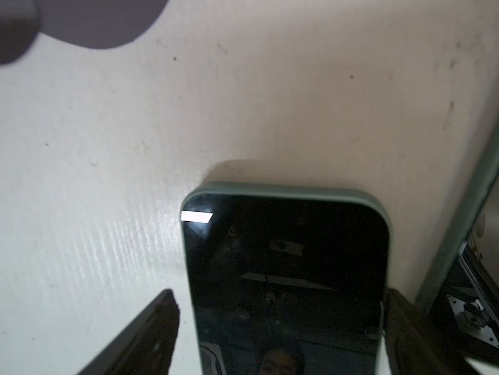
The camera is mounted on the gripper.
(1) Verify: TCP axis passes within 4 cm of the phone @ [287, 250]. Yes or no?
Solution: yes
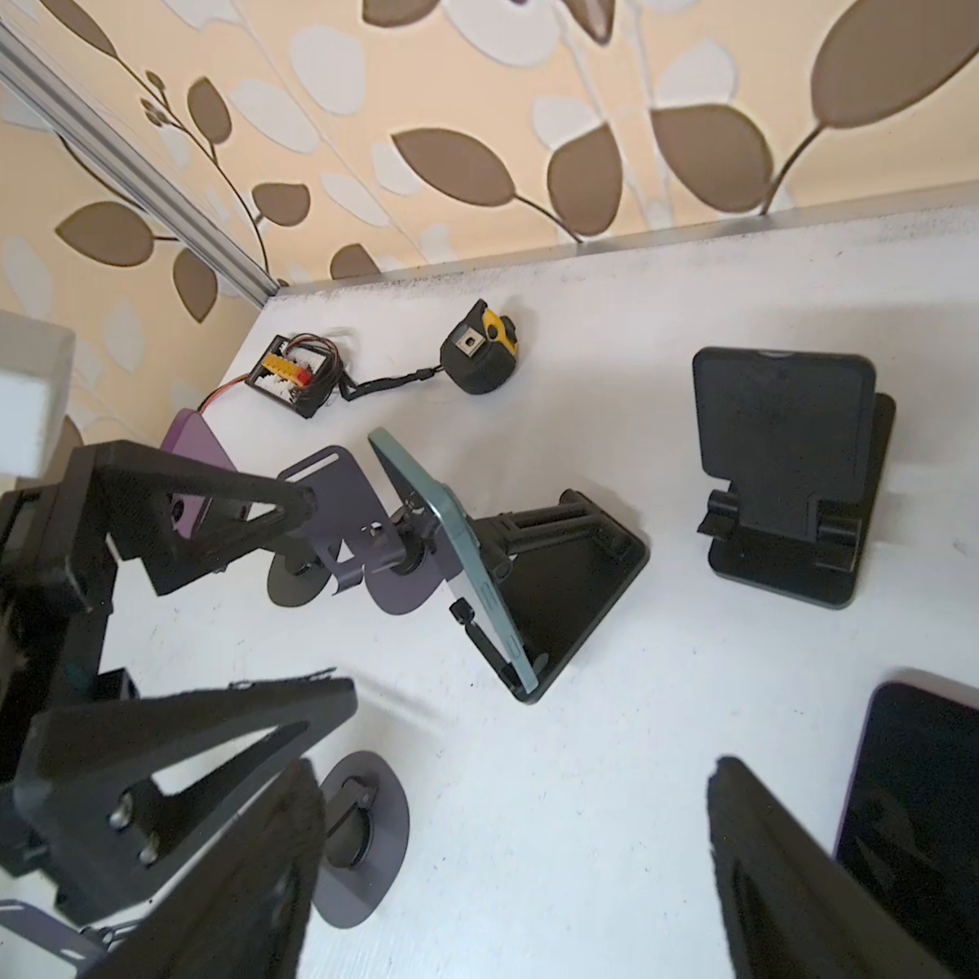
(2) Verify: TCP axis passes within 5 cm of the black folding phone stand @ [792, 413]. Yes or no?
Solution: no
